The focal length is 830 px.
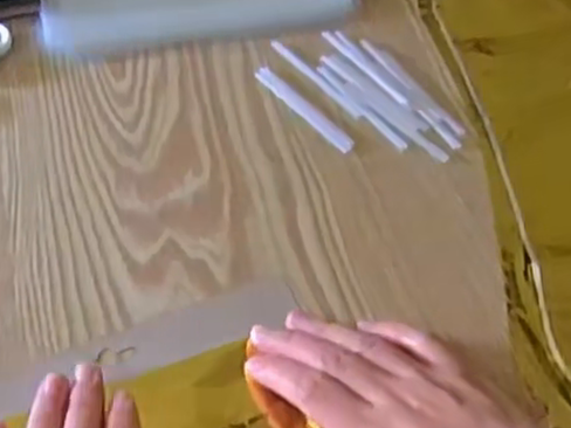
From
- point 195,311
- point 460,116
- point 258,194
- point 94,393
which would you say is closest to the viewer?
point 94,393

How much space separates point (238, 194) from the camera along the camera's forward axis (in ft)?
1.509

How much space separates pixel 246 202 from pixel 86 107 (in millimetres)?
118

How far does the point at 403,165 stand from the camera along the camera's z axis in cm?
48.4

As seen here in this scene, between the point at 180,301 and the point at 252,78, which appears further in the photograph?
the point at 252,78

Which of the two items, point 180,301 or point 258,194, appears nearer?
point 180,301

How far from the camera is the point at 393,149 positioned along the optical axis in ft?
1.605

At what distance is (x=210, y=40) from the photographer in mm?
536

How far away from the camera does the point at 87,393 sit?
364mm

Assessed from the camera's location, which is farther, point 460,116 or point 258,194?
point 460,116

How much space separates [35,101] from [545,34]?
33.7 centimetres

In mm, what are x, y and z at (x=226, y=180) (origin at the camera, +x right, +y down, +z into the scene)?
(-34, -19, 465)

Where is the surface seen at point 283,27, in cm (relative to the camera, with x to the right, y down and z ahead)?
(-0.1, -12.5, 54.9)

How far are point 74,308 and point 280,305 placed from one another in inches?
4.02

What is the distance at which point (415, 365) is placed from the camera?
0.379 m

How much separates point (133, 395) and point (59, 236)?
10.2cm

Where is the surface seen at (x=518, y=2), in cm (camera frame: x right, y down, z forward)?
(16.1, -14.7, 57.9)

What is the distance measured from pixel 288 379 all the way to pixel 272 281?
0.066 m

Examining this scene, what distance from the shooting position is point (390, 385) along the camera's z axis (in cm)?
36.7

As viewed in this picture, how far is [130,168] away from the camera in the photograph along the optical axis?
0.464 m

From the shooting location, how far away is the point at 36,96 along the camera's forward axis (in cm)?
49.0

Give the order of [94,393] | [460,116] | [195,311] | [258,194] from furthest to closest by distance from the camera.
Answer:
[460,116] → [258,194] → [195,311] → [94,393]

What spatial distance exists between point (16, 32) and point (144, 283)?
20.5 cm
